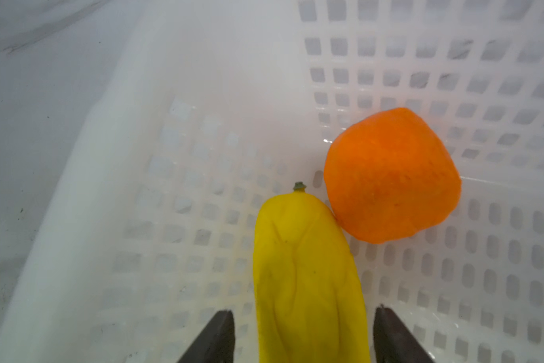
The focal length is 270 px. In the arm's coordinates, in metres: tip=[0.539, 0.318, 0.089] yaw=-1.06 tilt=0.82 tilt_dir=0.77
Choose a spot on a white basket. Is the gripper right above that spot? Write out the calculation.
White basket: at (542, 105)
Going straight down, the gripper lands at: (297, 322)
Offset right in the picture ~ 0.094 m
Offset up in the picture ~ 0.071 m
Picture right, in the arm's axes = (cos(yaw), sin(yaw)) = (cos(-1.06), sin(-1.06)) = (0.489, -0.872)
Picture up, in the arm's axes = (-sin(yaw), cos(yaw)) = (0.872, 0.489)
Move = offset right * picture right + offset up * picture up = 0.094 * (0.489, -0.872) + 0.071 * (0.872, 0.489) = (0.108, -0.047) m
Target = tip + move = (0.539, 0.318) + (0.108, -0.047) = (0.647, 0.271) m
Distance to move = sqrt(0.108**2 + (-0.047)**2) = 0.118 m
Lined up (within 0.02 m)? 0.118 >= 0.02, so no
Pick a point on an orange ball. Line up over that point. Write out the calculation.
Orange ball: at (389, 175)
Going straight down, the gripper lands at: (297, 322)
Offset right in the picture ~ 0.036 m
Offset up in the picture ~ 0.048 m
Picture right, in the arm's axes = (cos(yaw), sin(yaw)) = (cos(-1.06), sin(-1.06)) = (0.489, -0.872)
Picture up, in the arm's axes = (-sin(yaw), cos(yaw)) = (0.872, 0.489)
Move = offset right * picture right + offset up * picture up = 0.036 * (0.489, -0.872) + 0.048 * (0.872, 0.489) = (0.059, -0.008) m
Target = tip + move = (0.539, 0.318) + (0.059, -0.008) = (0.598, 0.310) m
Distance to move = sqrt(0.059**2 + (-0.008)**2) = 0.060 m
Lined up already (within 0.02 m)? 0.060 >= 0.02, so no
